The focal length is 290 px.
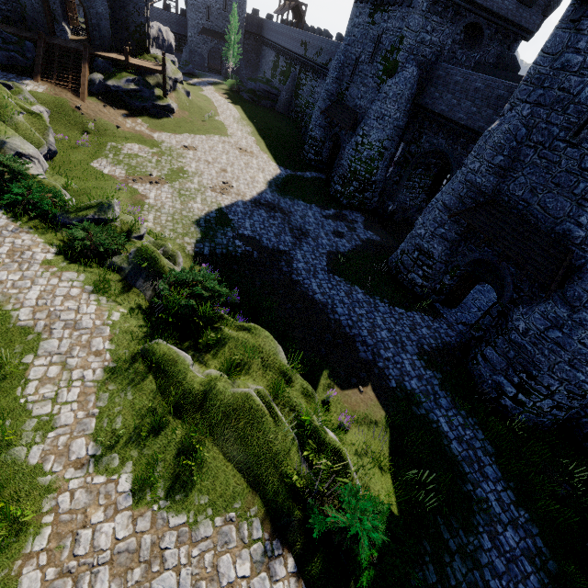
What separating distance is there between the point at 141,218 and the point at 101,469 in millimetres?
13400

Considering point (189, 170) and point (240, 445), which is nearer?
point (240, 445)

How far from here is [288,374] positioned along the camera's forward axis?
8.80 meters

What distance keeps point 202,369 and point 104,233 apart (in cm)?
689

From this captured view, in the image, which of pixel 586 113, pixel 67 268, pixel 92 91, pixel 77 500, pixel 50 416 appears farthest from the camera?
pixel 92 91

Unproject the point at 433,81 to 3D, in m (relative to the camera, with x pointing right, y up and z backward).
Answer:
(10.03, 15.33, -21.19)

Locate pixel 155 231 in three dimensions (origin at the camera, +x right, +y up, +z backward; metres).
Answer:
(-7.30, 3.28, -15.53)

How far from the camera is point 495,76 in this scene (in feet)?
67.8

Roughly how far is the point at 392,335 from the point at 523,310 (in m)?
5.72

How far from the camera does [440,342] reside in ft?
51.4

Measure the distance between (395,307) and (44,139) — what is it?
77.1 ft

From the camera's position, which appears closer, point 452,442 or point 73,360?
point 73,360

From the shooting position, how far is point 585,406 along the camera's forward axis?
13398 millimetres

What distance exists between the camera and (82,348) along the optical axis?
792cm

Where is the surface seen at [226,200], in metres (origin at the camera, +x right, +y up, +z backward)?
(-4.67, 6.45, -20.33)

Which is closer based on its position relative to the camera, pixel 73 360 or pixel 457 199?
pixel 73 360

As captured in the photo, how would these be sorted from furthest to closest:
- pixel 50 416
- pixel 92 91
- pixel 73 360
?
pixel 92 91 > pixel 73 360 > pixel 50 416

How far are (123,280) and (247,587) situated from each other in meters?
9.28

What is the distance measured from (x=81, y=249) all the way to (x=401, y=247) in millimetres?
17373

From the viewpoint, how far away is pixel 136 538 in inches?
219

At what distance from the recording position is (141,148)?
75.8ft

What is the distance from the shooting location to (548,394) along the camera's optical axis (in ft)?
39.8

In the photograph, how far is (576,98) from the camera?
11641 mm
